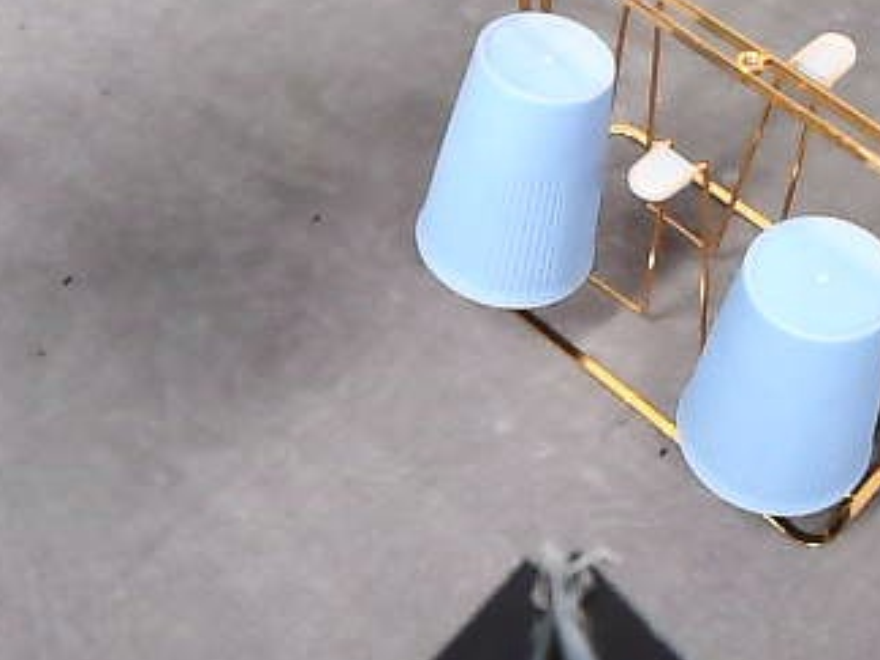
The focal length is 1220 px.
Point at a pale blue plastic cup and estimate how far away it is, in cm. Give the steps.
Location: (511, 199)
Endpoints: (487, 301), (572, 23)
Size in the image = sqrt((572 - 487)^2 + (301 - 23)^2) = 291 px
Physical size ≈ 11.9 cm
Distance = focal length * physical size / size in the image = 1220 * 11.9 / 291 = 49.9 cm
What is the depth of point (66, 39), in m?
0.67
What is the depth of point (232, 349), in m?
0.57
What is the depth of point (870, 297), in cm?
42.1
